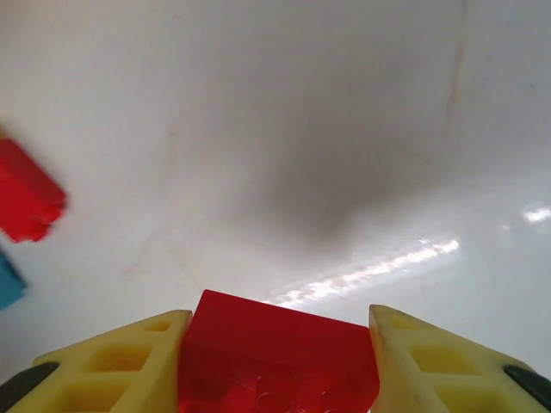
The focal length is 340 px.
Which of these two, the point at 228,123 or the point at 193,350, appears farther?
the point at 228,123

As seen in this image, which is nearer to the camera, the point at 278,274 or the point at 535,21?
the point at 535,21

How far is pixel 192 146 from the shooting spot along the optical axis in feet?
0.454

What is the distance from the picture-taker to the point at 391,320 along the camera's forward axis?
0.276 ft

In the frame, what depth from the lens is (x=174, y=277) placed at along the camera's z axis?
163 millimetres

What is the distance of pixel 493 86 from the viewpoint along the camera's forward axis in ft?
0.349

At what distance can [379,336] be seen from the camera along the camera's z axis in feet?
0.253

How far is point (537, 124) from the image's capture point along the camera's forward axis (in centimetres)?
10.7

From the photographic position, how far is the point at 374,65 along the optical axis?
0.113 meters

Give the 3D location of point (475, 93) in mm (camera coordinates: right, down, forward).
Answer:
(65, -37, 108)

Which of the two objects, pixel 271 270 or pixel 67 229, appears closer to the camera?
pixel 271 270

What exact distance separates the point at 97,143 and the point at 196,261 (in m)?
0.069

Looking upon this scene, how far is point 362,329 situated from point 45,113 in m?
0.158

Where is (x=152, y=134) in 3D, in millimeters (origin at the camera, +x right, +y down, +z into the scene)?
(-50, -30, 141)

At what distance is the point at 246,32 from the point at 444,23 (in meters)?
0.065

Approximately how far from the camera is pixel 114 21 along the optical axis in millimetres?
129

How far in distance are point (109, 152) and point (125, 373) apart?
0.113 metres

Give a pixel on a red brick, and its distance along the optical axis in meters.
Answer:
(275, 370), 0.075 meters
